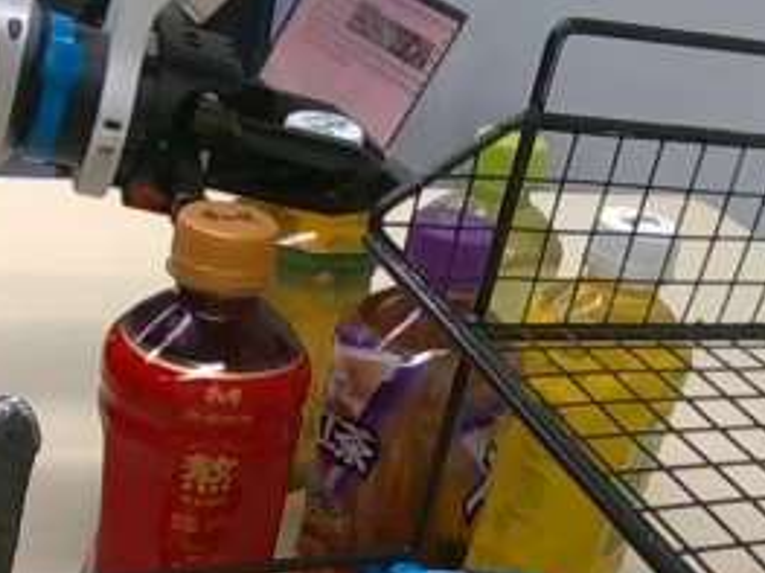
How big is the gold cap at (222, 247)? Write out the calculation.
Real size: about 2.8 cm
Edges: (173, 247), (274, 247)
Apparent size = 274 - 173 = 101 px
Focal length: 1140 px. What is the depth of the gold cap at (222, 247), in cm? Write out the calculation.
Depth = focal length * real size / apparent size = 1140 * 2.8 / 101 = 31.6 cm
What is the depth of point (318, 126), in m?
0.396
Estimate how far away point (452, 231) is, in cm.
35.6
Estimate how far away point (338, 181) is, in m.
0.392
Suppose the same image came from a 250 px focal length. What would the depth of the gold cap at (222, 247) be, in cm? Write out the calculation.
Depth = focal length * real size / apparent size = 250 * 2.8 / 101 = 6.9 cm
